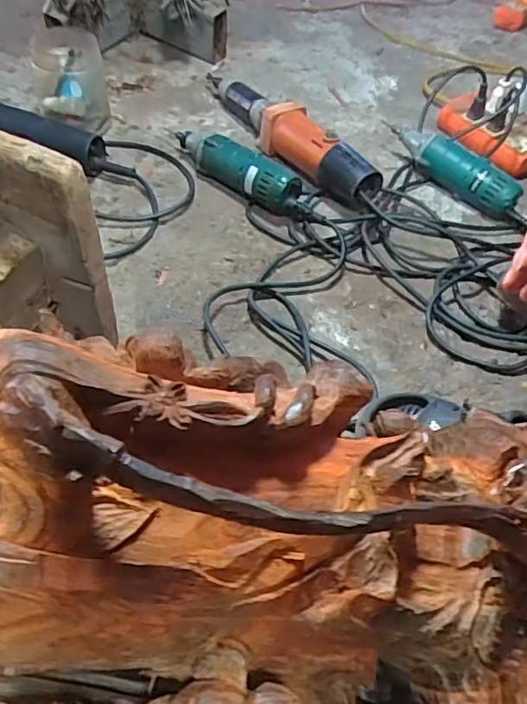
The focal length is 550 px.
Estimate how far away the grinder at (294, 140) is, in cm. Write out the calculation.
Edge pixels: (207, 75), (357, 201)
True size ≈ 28.9 cm
Apparent size = √((357 - 207)² + (201 - 75)²) = 196 px
Distance from the camera = focal length × true size / apparent size = 550 × 28.9 / 196 = 81.1 cm
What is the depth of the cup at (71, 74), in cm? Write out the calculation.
Edge pixels: (71, 27), (84, 129)
True size ≈ 14.7 cm
Apparent size = √((84 - 71)² + (129 - 27)²) = 103 px
Distance from the camera = focal length × true size / apparent size = 550 × 14.7 / 103 = 78.5 cm
